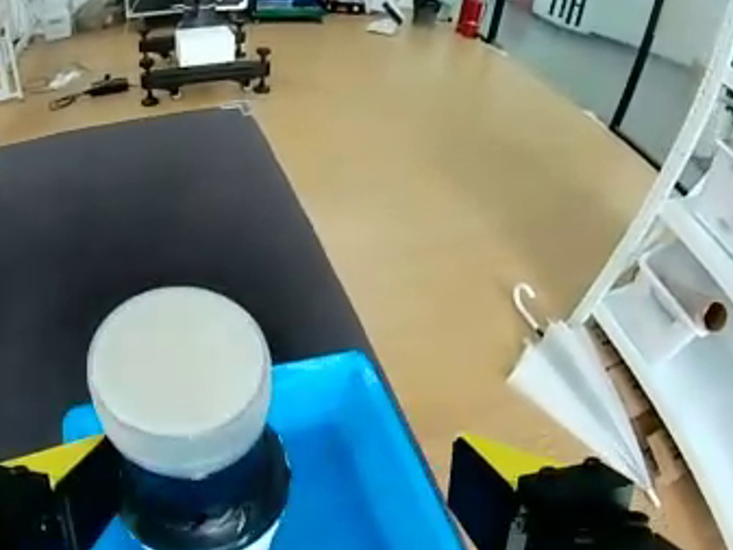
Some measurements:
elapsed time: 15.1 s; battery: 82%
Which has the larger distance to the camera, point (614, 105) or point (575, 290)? point (614, 105)
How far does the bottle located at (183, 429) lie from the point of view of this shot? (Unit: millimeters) 75
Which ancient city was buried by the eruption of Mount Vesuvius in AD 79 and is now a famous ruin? Pompeii
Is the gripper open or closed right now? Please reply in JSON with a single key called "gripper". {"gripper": "open"}
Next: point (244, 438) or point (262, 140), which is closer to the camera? point (244, 438)
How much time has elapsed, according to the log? The elapsed time is 15.1 seconds.
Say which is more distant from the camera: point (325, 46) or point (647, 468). point (325, 46)
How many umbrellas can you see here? There is one umbrella.
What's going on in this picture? A gripper's two jaws reach toward a white-capped container by a bright blue tray on a dark table, in a room with a tan floor, a white umbrella and white shelves.
